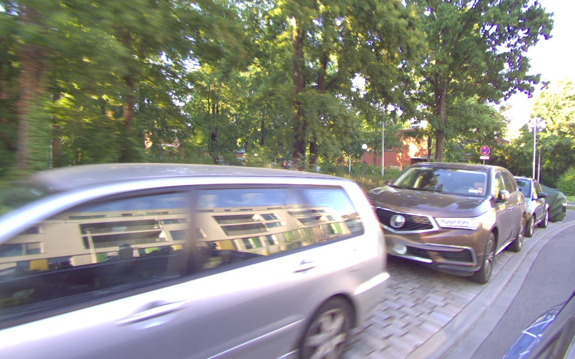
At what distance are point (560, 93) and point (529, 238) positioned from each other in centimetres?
3299

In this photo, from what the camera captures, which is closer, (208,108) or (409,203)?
(409,203)

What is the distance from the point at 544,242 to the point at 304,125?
656cm

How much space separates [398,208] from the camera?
454 cm

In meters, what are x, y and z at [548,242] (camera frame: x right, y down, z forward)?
(5.98, 1.40, 7.46)

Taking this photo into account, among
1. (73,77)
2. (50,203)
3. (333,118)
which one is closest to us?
(50,203)

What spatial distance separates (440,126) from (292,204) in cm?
1258

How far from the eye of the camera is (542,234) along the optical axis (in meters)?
8.40

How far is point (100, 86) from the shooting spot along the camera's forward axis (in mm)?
4895

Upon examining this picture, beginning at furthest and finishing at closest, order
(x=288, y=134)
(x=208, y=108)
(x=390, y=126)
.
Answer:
(x=390, y=126) → (x=208, y=108) → (x=288, y=134)

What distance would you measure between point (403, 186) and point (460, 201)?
50.0 inches

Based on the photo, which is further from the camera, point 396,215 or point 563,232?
point 563,232

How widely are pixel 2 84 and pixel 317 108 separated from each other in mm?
5906

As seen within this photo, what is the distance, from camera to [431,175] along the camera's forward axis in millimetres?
5527

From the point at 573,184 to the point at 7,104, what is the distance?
4161 cm

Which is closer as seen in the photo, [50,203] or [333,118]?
[50,203]

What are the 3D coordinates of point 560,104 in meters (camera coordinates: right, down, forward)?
(26.90, -7.12, 31.89)

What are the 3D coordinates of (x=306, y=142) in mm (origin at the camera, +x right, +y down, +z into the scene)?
(585, -1114, 9777)

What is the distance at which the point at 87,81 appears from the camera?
15.4ft

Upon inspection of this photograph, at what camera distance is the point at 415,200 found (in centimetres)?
453

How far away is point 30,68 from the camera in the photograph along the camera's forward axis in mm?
4137

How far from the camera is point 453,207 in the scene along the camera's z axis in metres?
4.37

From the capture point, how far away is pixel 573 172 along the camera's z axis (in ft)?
91.8
